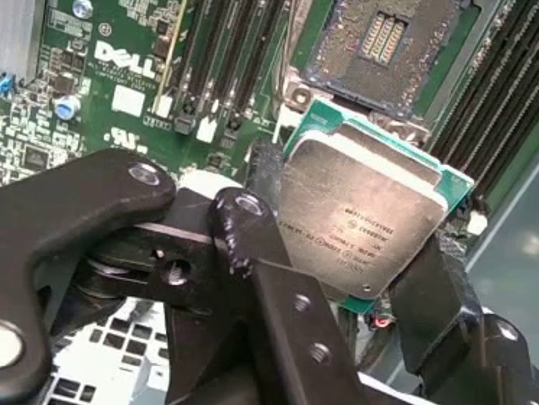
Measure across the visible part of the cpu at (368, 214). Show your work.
True size ~ 4.2 cm
Endpoints: (282, 165), (423, 245)
Size in pixels = sqrt((423 - 282)**2 + (245 - 165)**2) = 162 px
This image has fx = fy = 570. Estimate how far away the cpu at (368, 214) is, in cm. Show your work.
Distance from the camera = focal length * true size / size in pixels = 570 * 4.2 / 162 = 14.8 cm
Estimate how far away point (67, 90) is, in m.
0.254
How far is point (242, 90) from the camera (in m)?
0.252
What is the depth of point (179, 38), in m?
0.241
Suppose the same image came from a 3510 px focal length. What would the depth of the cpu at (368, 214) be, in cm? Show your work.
Distance from the camera = focal length * true size / size in pixels = 3510 * 4.2 / 162 = 91.0 cm
